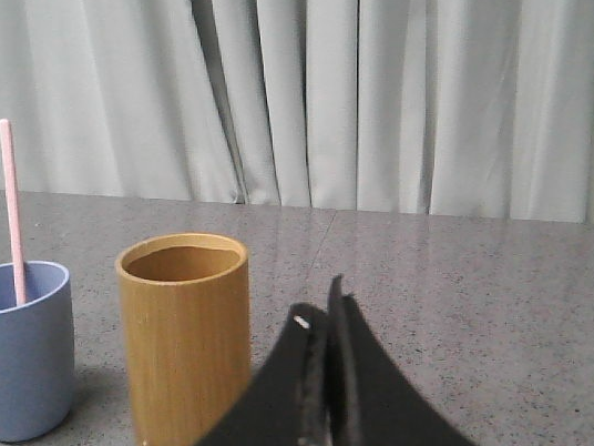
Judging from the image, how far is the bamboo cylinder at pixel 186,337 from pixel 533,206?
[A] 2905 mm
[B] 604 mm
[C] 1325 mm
B
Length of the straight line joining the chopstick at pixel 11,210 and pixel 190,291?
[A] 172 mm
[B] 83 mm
A
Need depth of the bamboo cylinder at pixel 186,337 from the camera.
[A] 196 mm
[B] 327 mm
B
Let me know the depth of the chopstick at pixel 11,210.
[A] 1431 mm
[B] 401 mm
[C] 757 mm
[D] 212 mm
B
